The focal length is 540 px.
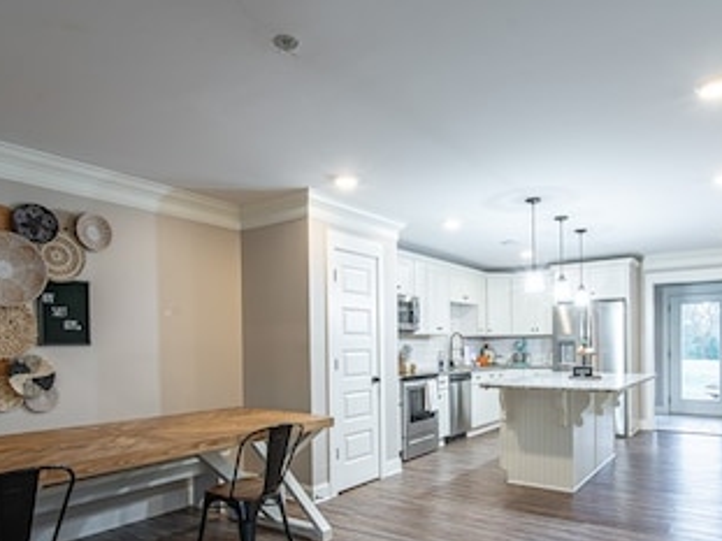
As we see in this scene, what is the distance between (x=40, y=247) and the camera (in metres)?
3.59

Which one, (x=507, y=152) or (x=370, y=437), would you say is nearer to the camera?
(x=507, y=152)

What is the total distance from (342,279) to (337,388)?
937 millimetres

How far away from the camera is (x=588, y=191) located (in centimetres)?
433

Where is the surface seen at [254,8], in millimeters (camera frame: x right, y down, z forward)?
(-371, -922, 2133)

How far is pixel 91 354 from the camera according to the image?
12.2 ft

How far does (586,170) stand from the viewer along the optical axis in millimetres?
3829

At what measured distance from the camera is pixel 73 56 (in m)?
2.48

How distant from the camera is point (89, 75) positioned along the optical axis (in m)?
2.64

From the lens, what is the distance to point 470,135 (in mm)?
3264

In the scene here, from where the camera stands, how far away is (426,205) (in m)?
4.77

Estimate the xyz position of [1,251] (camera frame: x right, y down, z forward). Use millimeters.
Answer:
(-2119, -72, 3387)

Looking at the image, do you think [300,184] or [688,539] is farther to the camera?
[300,184]

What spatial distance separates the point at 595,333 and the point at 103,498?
241 inches

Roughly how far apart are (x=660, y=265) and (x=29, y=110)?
728 cm

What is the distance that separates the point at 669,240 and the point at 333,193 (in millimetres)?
4427

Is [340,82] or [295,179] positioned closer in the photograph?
[340,82]

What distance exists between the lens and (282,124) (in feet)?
10.3

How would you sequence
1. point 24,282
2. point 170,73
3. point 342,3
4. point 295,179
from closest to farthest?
point 342,3, point 170,73, point 24,282, point 295,179

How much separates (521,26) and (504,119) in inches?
33.7

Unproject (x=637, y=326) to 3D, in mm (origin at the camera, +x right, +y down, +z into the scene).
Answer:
(3889, 812, 7202)

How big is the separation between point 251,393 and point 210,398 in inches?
14.3

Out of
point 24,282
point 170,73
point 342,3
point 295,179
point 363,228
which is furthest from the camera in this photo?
point 363,228
